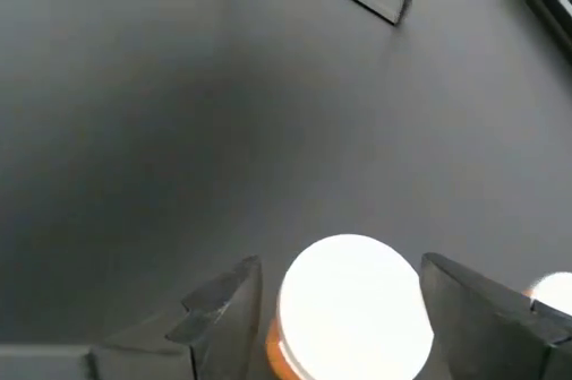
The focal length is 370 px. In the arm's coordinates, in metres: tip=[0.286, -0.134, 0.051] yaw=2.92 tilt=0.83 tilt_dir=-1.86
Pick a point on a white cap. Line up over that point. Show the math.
White cap: pixel (357, 335)
Going straight down, the gripper lands at: (339, 269)
Error right in the image ≈ 0.004 m
Error up in the image ≈ -0.019 m
Image right, in the arm's axes = (cos(yaw), sin(yaw)) = (cos(2.92), sin(2.92)) = (-0.976, 0.220)
Image up, in the arm's axes = (-sin(yaw), cos(yaw)) = (-0.220, -0.976)
Move = error right · image right + error up · image up = 0.004 · (-0.976, 0.220) + (-0.019) · (-0.220, -0.976) = (0.000, 0.019) m
New position = tip + move = (0.286, -0.134) + (0.000, 0.019) = (0.286, -0.115) m
Length of the move = √(0.000² + 0.019²) = 0.019 m
Lined up before the move (within 0.02 m)? 0.019 < 0.02, so yes
